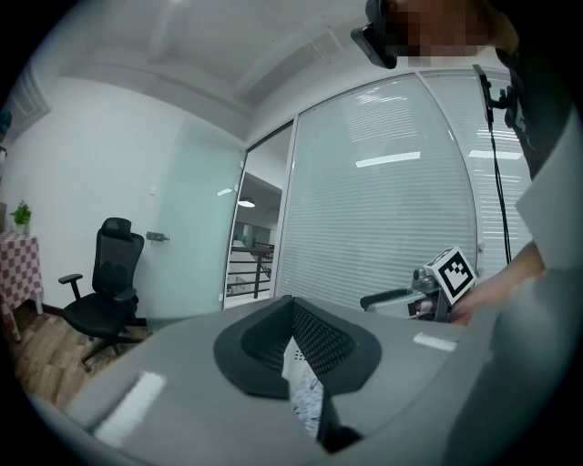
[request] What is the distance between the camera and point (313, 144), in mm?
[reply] 963
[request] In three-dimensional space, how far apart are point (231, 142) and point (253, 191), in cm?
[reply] 94.4
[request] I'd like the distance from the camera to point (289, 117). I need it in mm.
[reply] 1233
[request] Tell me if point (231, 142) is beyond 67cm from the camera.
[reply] yes
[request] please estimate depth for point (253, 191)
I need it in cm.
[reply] 240.8
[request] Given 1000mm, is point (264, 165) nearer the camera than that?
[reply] no
